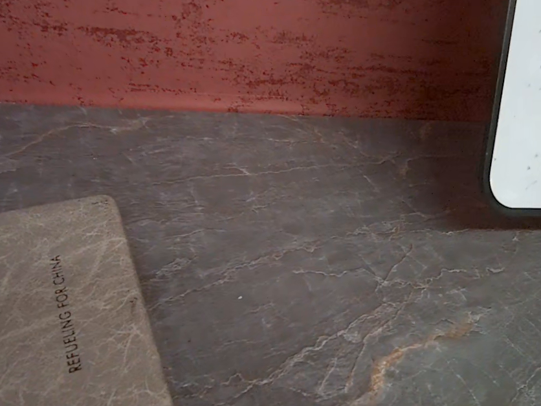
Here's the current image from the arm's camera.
Of the surface at (43, 281) and the surface at (393, 28), the more distant from the viewpoint is the surface at (393, 28).
The depth of the surface at (219, 15) is 41.4 cm.
Comparing the surface at (428, 32) and the surface at (518, 23), the smaller distance from the camera belongs to the surface at (518, 23).
In camera coordinates, the surface at (230, 89) has a depth of 45.5 cm.
A string stretched from the surface at (219, 15) to the surface at (393, 28) would measure 16.4 cm.
From the lens, the surface at (82, 239) is about 24.3 cm away.
